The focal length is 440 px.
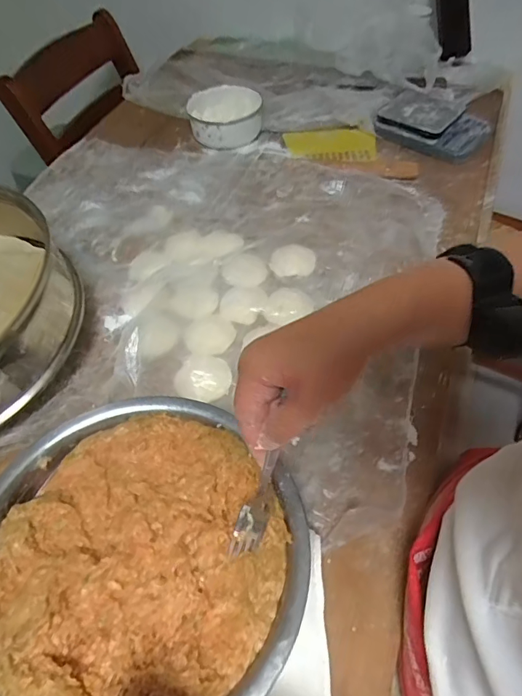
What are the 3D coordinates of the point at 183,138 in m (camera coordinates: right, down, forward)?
(-0.153, -0.411, 0.874)

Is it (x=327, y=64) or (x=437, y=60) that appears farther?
(x=327, y=64)

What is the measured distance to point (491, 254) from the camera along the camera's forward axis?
322mm

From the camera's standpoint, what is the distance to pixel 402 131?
0.800 metres

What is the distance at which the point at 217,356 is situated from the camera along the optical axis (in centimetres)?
56.3

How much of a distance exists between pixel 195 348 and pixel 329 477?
231 mm

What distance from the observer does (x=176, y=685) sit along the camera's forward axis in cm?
29.1

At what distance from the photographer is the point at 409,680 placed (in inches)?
14.09

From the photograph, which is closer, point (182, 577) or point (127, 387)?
point (182, 577)

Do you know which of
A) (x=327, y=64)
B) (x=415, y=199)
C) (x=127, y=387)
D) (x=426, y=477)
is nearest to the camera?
(x=426, y=477)

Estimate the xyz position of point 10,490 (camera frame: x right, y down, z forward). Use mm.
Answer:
(-211, 120, 374)

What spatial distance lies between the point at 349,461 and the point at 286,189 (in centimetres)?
47.5

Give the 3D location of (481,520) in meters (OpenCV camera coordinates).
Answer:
(0.152, 0.120, 0.307)

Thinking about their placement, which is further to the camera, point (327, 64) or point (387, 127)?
point (327, 64)

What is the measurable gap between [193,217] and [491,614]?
25.10 inches

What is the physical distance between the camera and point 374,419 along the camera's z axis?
50.2 cm

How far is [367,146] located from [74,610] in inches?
33.06

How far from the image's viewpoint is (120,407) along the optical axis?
42.3 centimetres

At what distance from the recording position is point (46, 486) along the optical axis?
1.301ft

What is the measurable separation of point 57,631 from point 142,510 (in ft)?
0.317

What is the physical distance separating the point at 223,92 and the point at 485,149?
0.511 m

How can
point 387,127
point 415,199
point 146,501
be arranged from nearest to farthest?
point 146,501, point 415,199, point 387,127

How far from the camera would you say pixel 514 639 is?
0.779 feet
